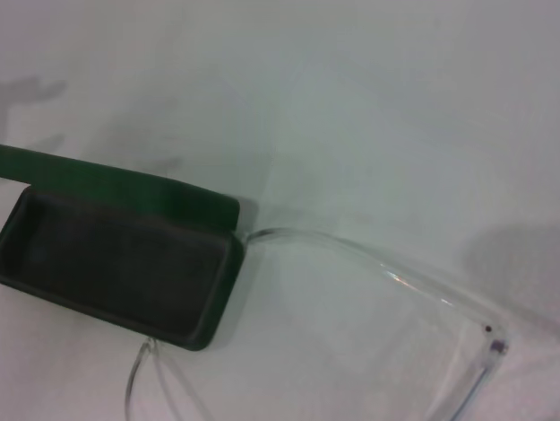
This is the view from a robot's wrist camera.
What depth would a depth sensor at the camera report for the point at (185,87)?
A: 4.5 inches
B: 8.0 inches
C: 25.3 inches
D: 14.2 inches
D: 14.2 inches
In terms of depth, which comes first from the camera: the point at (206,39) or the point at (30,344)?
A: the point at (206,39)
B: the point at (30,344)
B: the point at (30,344)
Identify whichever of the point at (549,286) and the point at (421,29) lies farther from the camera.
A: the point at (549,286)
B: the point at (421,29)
B: the point at (421,29)
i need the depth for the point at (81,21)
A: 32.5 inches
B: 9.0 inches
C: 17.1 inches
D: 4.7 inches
C: 17.1 inches
